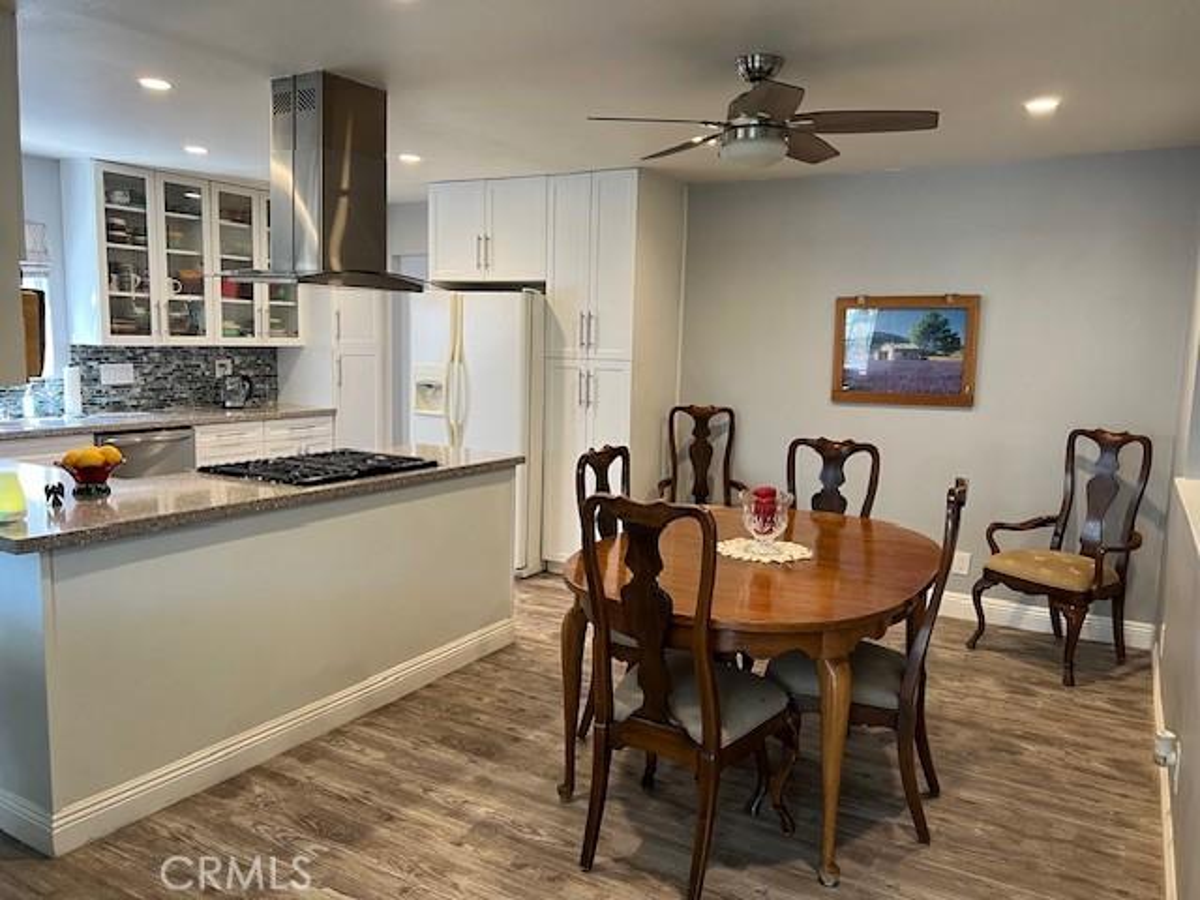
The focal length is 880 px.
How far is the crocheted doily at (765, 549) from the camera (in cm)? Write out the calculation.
Edges: (717, 547), (812, 554)
Actual size ≈ 31.3 cm
Apparent size = √((812 − 717)² + (554 − 547)²) = 95 px
Depth = focal length × actual size ÷ apparent size = 880 × 31.3 ÷ 95 = 289.9 cm
